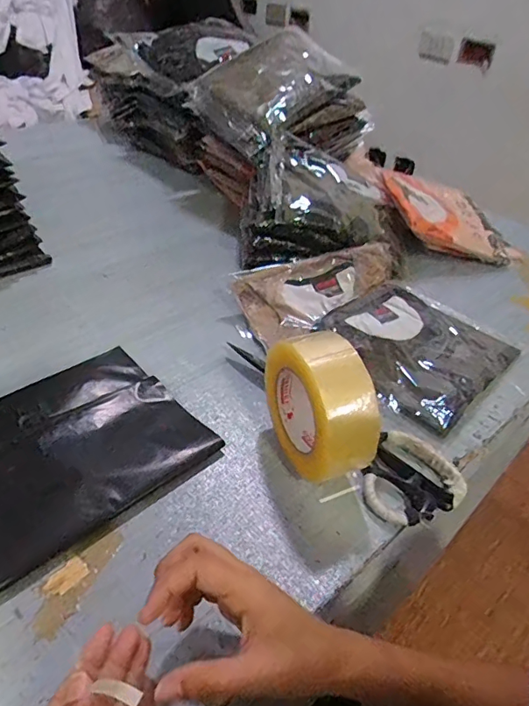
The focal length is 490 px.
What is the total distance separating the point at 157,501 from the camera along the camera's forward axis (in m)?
0.43

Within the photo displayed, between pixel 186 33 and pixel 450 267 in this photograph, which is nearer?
pixel 450 267

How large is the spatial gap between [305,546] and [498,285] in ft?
1.86

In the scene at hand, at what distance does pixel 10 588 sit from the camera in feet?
1.21

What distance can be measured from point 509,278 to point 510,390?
0.28 meters

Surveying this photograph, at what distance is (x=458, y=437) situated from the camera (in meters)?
0.51

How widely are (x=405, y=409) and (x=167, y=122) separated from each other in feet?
2.68

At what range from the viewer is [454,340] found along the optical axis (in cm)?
61.9

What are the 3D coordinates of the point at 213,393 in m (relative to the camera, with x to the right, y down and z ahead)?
(-0.057, 0.046, 0.548)

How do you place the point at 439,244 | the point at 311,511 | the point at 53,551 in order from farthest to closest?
the point at 439,244, the point at 311,511, the point at 53,551

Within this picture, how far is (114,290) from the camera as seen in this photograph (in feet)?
2.28

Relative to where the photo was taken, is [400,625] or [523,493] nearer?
[400,625]

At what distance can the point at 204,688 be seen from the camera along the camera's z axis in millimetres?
268

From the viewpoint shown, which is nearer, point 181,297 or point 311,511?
point 311,511

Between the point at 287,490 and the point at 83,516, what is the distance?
0.586ft

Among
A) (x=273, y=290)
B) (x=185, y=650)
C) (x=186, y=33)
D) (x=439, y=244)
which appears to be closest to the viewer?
(x=185, y=650)

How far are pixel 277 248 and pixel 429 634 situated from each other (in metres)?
0.86

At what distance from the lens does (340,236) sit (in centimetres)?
67.5

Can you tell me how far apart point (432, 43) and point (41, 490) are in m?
1.99

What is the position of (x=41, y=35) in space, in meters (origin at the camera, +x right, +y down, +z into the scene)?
(-0.842, -1.199, 1.846)

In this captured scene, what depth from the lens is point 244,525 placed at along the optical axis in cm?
42.4

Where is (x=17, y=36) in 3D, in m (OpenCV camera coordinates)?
(-0.916, -1.177, 1.816)

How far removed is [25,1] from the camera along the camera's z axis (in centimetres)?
181.2
